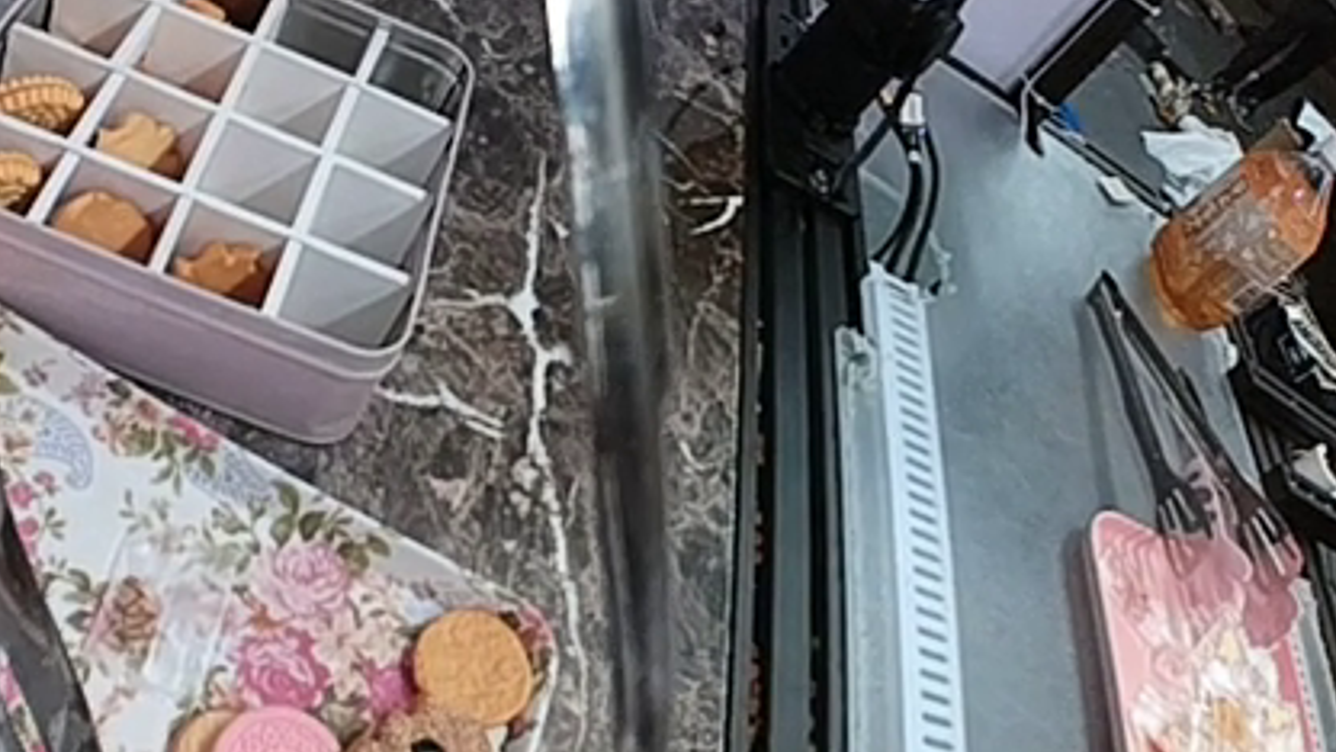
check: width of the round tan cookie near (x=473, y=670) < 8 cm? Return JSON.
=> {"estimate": true}
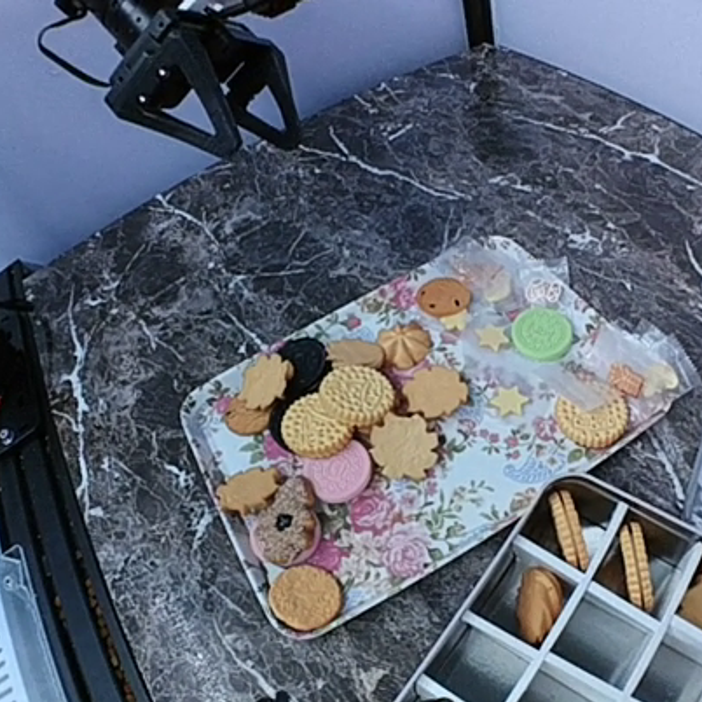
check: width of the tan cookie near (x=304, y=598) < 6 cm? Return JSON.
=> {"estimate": true}
